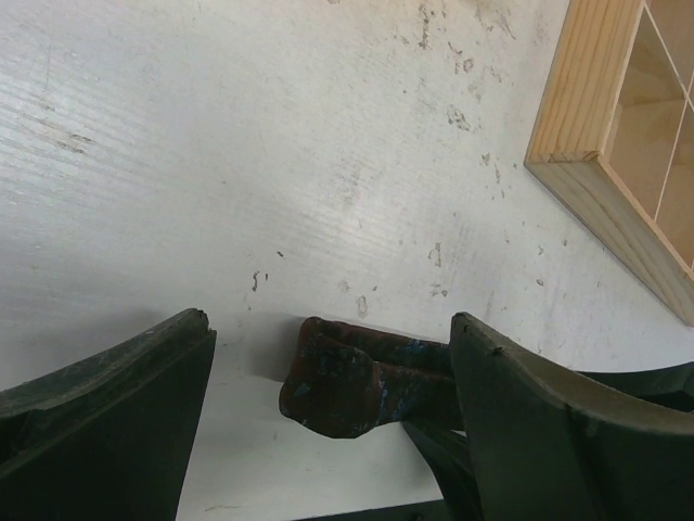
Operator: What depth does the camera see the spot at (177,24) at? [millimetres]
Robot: 169 mm.
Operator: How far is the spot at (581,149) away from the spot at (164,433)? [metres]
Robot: 0.283 m.
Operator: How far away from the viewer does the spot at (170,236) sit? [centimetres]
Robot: 17.5 cm.
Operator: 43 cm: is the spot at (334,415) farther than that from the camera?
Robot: No.
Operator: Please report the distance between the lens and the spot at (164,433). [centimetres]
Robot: 11.0 cm.
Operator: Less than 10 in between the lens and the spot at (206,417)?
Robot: Yes.
